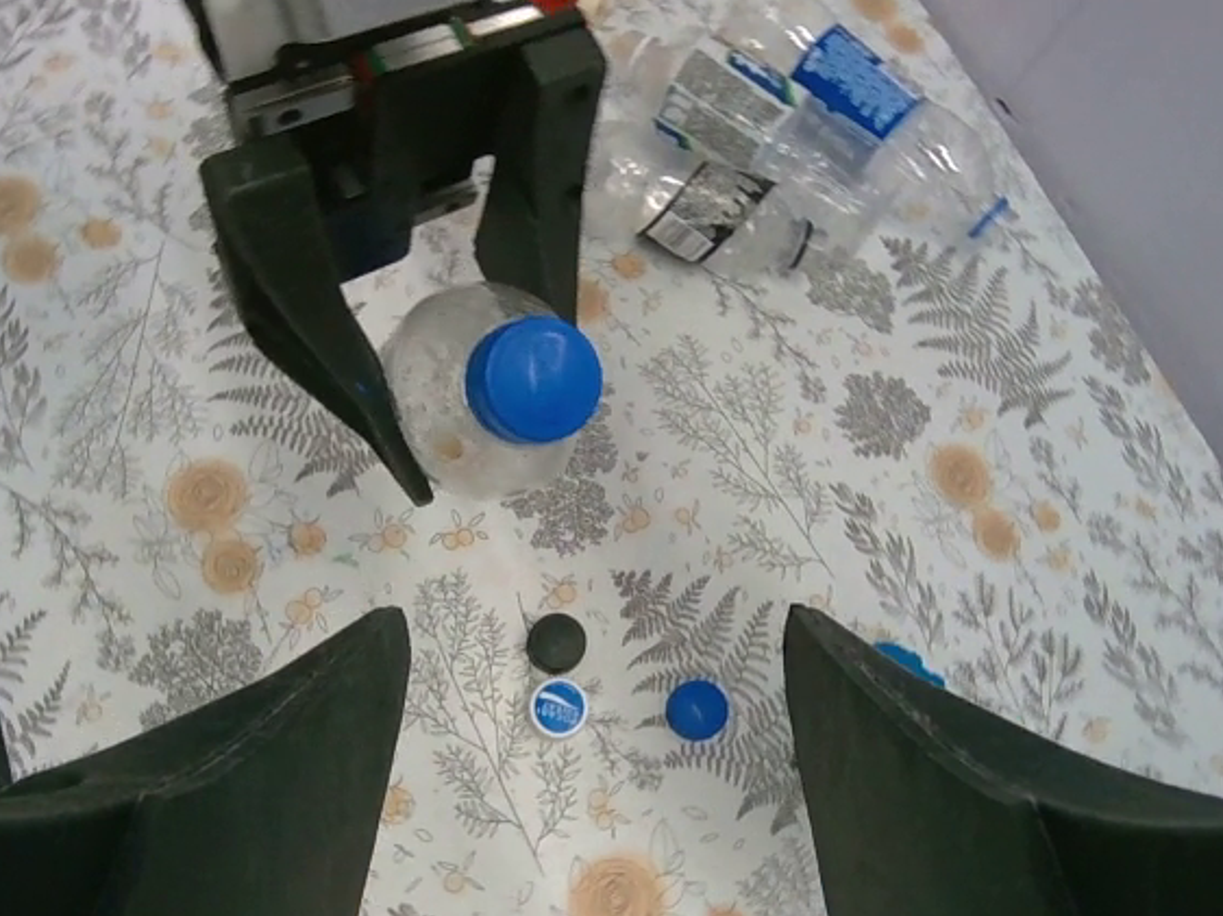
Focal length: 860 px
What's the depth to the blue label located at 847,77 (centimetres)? 53.5 cm.
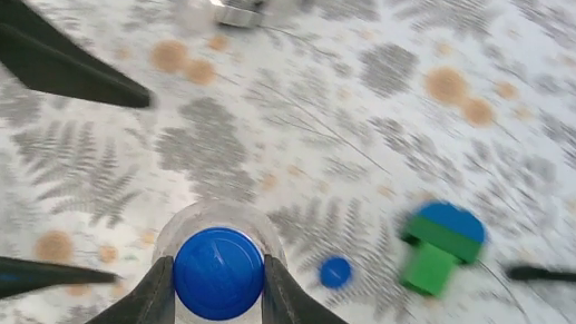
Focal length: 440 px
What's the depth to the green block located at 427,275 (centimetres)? 36.9 cm.
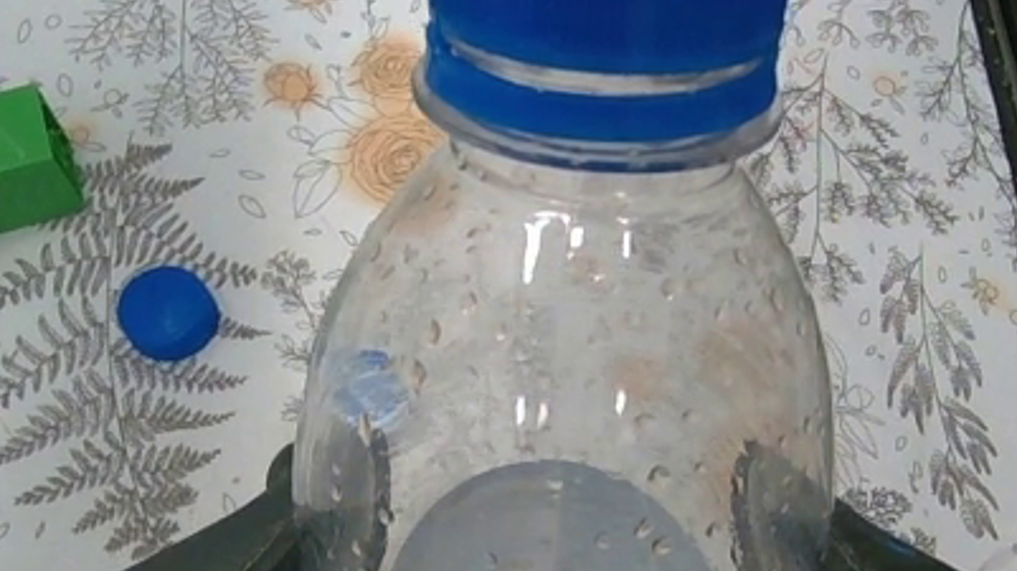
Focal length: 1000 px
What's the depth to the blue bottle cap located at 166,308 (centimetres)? 32.3 cm.
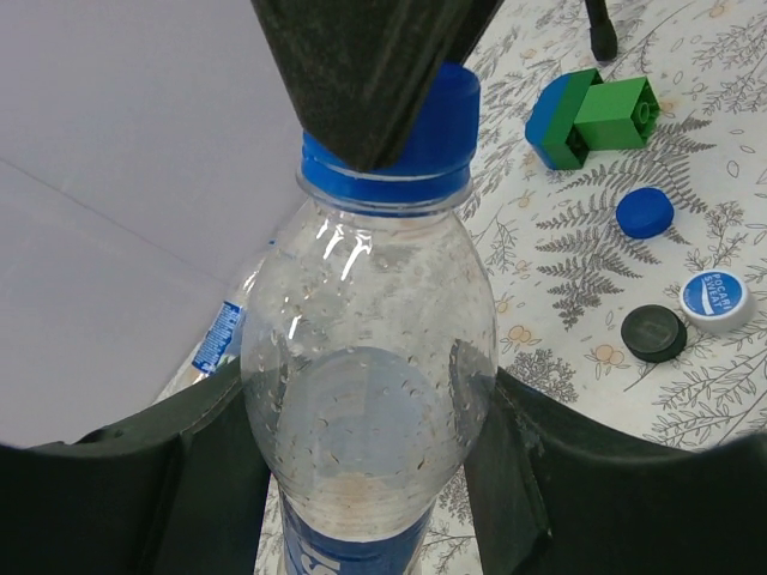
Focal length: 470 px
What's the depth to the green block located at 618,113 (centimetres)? 29.9 cm.
